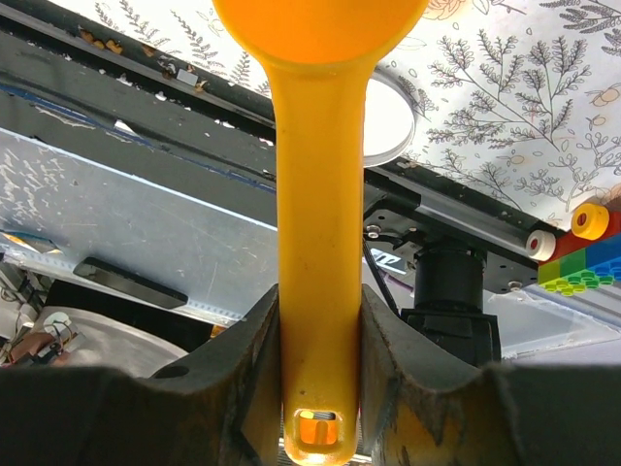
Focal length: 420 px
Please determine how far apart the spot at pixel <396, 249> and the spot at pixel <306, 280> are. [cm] 33.3
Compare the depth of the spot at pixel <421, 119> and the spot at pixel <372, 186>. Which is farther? spot at pixel <372, 186>
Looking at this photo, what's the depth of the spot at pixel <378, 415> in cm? 8.6
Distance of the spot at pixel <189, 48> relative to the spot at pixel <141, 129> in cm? 10.7
